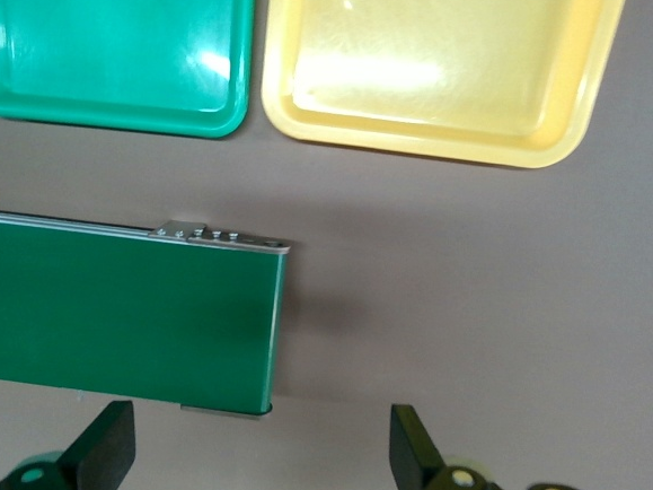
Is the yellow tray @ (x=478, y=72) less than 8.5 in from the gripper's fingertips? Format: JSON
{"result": false}
